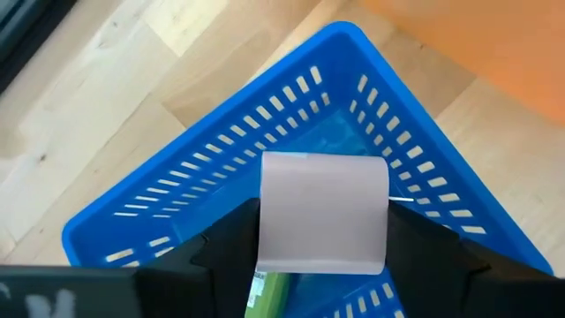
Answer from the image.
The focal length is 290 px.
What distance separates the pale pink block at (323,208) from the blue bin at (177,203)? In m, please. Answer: 0.094
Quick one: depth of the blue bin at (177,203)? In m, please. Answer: 0.154
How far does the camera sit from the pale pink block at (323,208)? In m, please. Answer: 0.093
